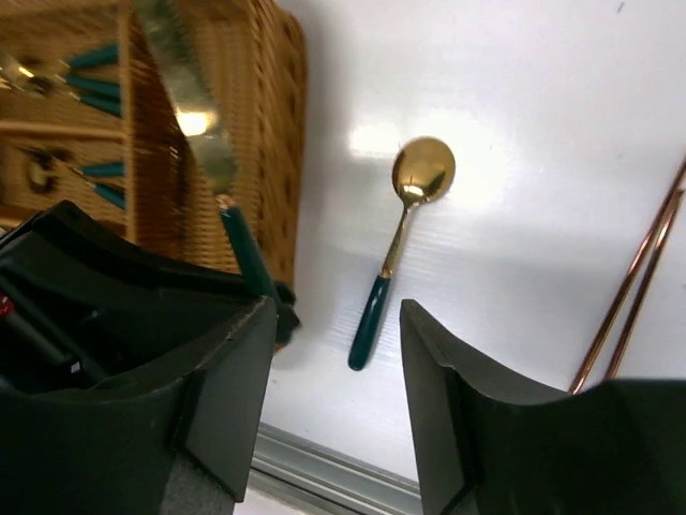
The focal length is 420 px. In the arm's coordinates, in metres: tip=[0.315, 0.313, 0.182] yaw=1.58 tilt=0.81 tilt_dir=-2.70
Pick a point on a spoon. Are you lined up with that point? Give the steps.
Spoon: pixel (424, 165)
Spot straight below the gripper: (440, 249)
Gap right in the image ≈ -0.011 m
Gap up in the image ≈ 0.058 m
Image right, in the arm's axes = (cos(yaw), sin(yaw)) = (cos(1.58), sin(1.58)) = (-0.009, 1.000)
Image up, in the arm's axes = (-sin(yaw), cos(yaw)) = (-1.000, -0.009)
Move = gap right · image right + gap up · image up = -0.011 · (-0.009, 1.000) + 0.058 · (-1.000, -0.009) = (-0.058, -0.012) m
Target = tip + move = (0.315, 0.313) + (-0.058, -0.012) = (0.257, 0.301) m
Length of the move = √((-0.058)² + (-0.012)²) = 0.059 m
Lined up (within 0.02 m)? 0.059 ≥ 0.02, so no
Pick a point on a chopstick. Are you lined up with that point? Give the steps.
Chopstick: pixel (590, 359)
Spot straight below the gripper: (440, 249)
Gap right in the image ≈ 0.099 m
Gap up in the image ≈ -0.067 m
Image right, in the arm's axes = (cos(yaw), sin(yaw)) = (cos(1.58), sin(1.58)) = (-0.009, 1.000)
Image up, in the arm's axes = (-sin(yaw), cos(yaw)) = (-1.000, -0.009)
Move = gap right · image right + gap up · image up = 0.099 · (-0.009, 1.000) + (-0.067) · (-1.000, -0.009) = (0.066, 0.100) m
Target = tip + move = (0.315, 0.313) + (0.066, 0.100) = (0.381, 0.413) m
Length of the move = √(0.066² + 0.100²) = 0.120 m
Lined up (within 0.02 m)? 0.120 ≥ 0.02, so no
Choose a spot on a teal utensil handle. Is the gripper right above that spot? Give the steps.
Teal utensil handle: pixel (368, 327)
Spot straight below the gripper: (440, 249)
Gap right in the image ≈ -0.051 m
Gap up in the image ≈ -0.061 m
Image right, in the arm's axes = (cos(yaw), sin(yaw)) = (cos(1.58), sin(1.58)) = (-0.009, 1.000)
Image up, in the arm's axes = (-sin(yaw), cos(yaw)) = (-1.000, -0.009)
Move = gap right · image right + gap up · image up = -0.051 · (-0.009, 1.000) + (-0.061) · (-1.000, -0.009) = (0.061, -0.050) m
Target = tip + move = (0.315, 0.313) + (0.061, -0.050) = (0.376, 0.263) m
Length of the move = √(0.061² + (-0.050)²) = 0.079 m
Lined up (within 0.02 m)? 0.079 ≥ 0.02, so no
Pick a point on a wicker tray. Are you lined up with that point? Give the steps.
Wicker tray: pixel (258, 117)
Spot straight below the gripper: (440, 249)
Gap right in the image ≈ -0.104 m
Gap up in the image ≈ 0.088 m
Image right, in the arm's axes = (cos(yaw), sin(yaw)) = (cos(1.58), sin(1.58)) = (-0.009, 1.000)
Image up, in the arm's axes = (-sin(yaw), cos(yaw)) = (-1.000, -0.009)
Move = gap right · image right + gap up · image up = -0.104 · (-0.009, 1.000) + 0.088 · (-1.000, -0.009) = (-0.087, -0.105) m
Target = tip + move = (0.315, 0.313) + (-0.087, -0.105) = (0.228, 0.208) m
Length of the move = √((-0.087)² + (-0.105)²) = 0.136 m
Lined up (within 0.02 m)? 0.136 ≥ 0.02, so no
